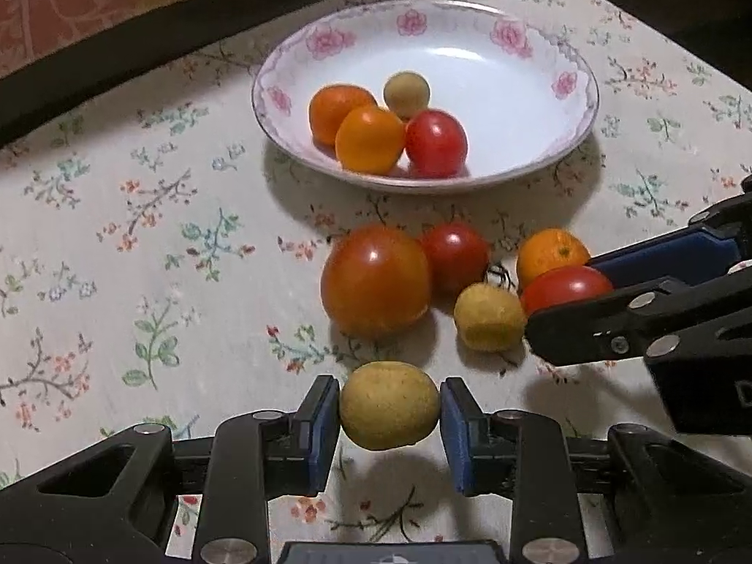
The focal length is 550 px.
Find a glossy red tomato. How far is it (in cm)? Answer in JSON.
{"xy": [437, 142], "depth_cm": 24.8}
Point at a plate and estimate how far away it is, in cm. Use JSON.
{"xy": [511, 36], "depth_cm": 32.2}
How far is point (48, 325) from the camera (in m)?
0.219
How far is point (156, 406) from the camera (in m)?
0.194
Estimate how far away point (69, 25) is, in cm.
29.2
